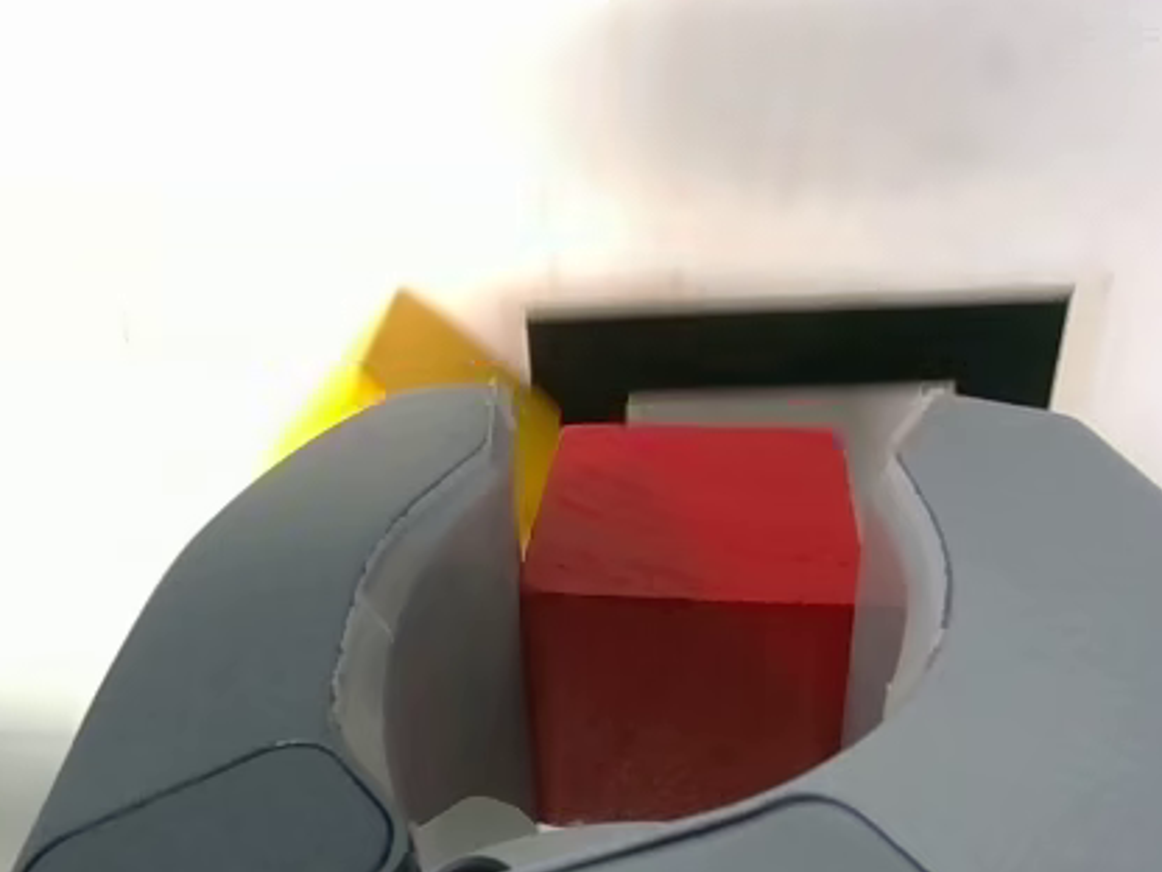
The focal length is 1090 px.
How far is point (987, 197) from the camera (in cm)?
18.6
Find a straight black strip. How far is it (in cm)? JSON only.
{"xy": [981, 347], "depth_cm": 20.0}
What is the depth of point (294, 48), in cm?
18.5
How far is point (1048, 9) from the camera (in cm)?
17.0
